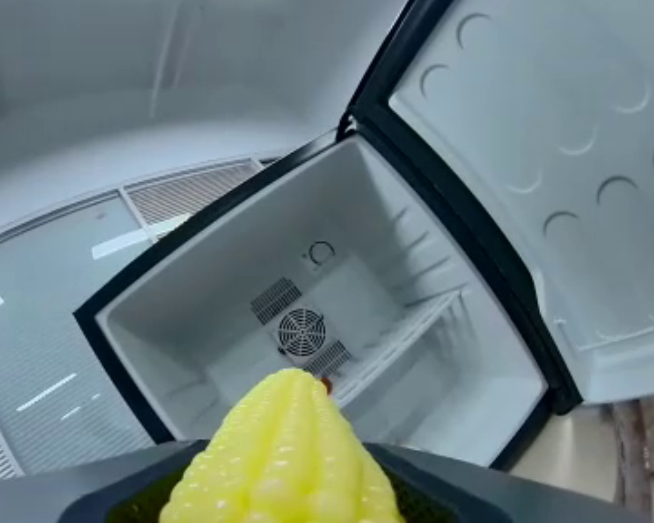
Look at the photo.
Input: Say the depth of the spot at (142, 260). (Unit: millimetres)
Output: about 247 mm
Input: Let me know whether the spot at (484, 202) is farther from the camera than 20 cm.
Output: yes
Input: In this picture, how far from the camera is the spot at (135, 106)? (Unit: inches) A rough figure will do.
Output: about 74 in
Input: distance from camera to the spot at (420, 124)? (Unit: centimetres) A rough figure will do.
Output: about 27 cm
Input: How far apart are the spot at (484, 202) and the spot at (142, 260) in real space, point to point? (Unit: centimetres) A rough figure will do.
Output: about 35 cm
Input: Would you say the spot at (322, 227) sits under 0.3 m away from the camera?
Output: no
